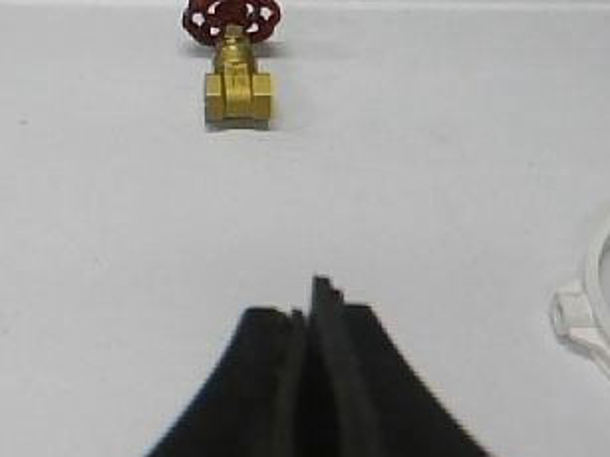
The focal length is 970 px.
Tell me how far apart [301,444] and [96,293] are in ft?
1.066

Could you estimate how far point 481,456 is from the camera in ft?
0.286

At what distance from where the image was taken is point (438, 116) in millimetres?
512

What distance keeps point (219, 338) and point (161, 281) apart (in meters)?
0.039

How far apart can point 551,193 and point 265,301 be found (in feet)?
0.516

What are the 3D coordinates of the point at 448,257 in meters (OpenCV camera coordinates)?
(0.066, 0.013, 0.449)

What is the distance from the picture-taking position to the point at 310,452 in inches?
4.42

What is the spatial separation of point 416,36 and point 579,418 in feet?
0.807

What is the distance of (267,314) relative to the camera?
124 mm

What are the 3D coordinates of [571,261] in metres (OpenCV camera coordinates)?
(0.123, 0.015, 0.454)

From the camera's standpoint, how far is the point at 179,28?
0.545 meters

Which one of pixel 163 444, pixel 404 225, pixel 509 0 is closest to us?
pixel 163 444

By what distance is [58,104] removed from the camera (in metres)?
0.495

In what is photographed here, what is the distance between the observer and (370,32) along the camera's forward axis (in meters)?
0.555

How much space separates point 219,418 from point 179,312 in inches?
12.82

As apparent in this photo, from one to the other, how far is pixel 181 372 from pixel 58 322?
5.7cm

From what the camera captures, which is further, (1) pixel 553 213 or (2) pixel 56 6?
(2) pixel 56 6

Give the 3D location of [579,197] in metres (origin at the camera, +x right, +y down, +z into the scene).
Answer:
(0.135, -0.015, 0.481)

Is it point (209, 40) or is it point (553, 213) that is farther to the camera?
point (209, 40)

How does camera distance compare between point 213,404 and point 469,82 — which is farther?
point 469,82

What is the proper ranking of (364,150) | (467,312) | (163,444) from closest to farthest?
1. (163,444)
2. (467,312)
3. (364,150)

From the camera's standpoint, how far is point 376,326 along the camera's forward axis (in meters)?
0.120

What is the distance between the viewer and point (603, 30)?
56.9cm
